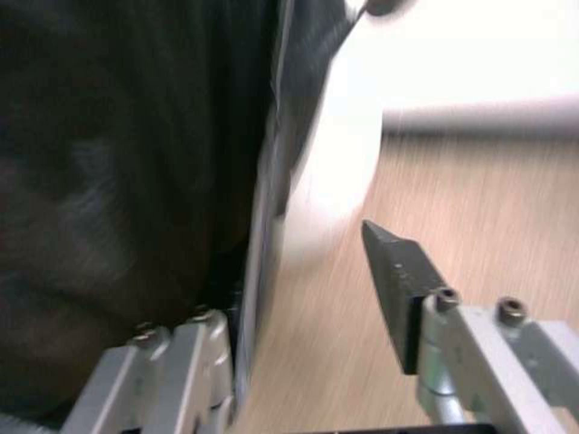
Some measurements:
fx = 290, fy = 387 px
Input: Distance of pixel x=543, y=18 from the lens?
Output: I'd estimate 0.444m.
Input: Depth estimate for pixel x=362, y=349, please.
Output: About 0.405m from the camera.
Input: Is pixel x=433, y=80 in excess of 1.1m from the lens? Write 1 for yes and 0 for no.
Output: 0
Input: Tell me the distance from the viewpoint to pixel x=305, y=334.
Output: 0.425m, roughly.
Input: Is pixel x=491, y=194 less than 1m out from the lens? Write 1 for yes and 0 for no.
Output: 1
